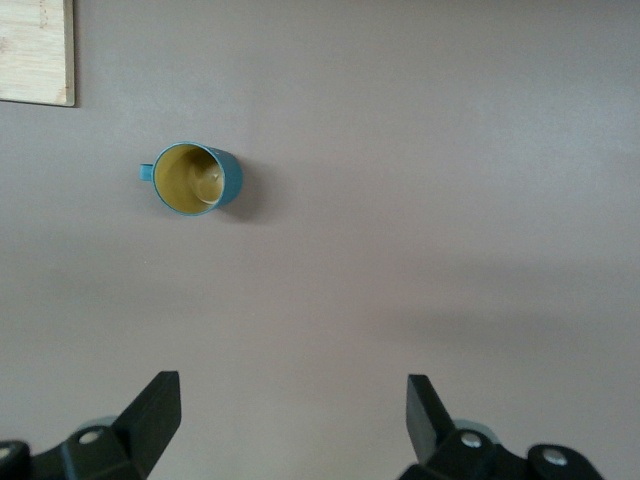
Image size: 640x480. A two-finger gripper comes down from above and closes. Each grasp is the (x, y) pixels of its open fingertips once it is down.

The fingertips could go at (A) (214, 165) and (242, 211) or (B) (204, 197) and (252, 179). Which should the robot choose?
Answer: B

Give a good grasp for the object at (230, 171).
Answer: [[207, 169], [245, 161]]

